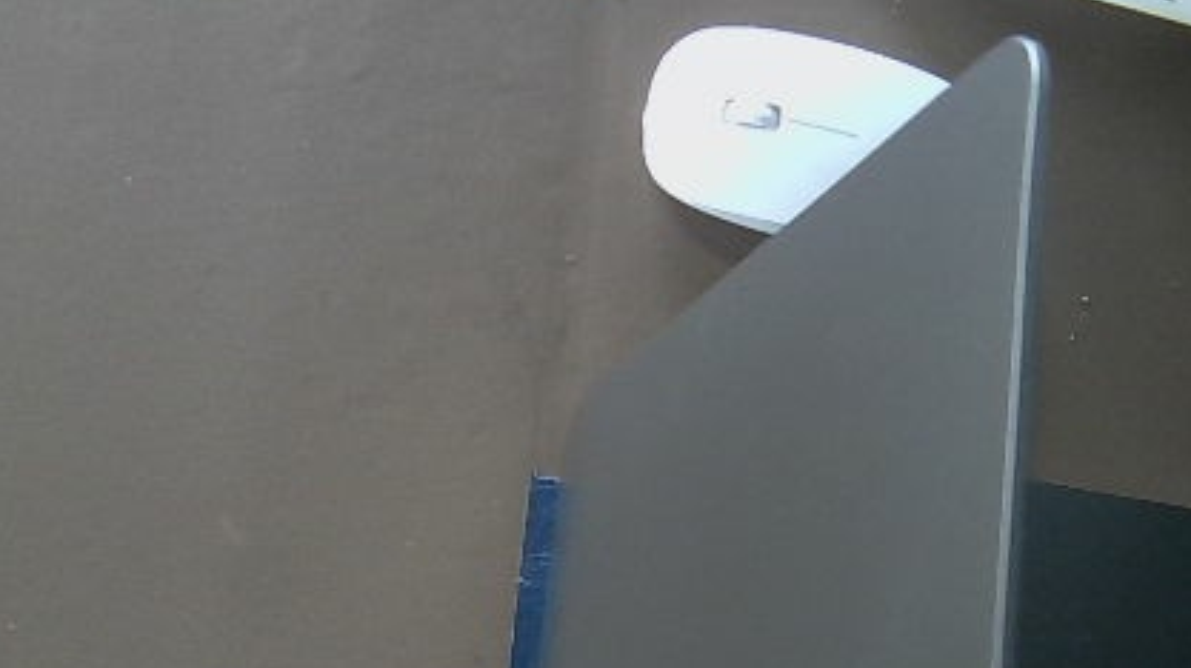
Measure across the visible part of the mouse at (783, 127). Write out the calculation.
Real size ≈ 5.8 cm
Endpoints: (750, 228), (813, 38)
Apparent size = √((813 − 750)² + (228 − 38)²) = 200 px
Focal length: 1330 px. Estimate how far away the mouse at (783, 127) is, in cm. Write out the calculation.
Depth = focal length × real size ÷ apparent size = 1330 × 5.8 ÷ 200 = 38.6 cm
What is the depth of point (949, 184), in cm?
17.7
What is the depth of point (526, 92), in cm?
36.5
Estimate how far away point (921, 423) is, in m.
0.172
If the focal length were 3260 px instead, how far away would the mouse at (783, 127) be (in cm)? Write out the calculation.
Depth = focal length × real size ÷ apparent size = 3260 × 5.8 ÷ 200 = 94.5 cm
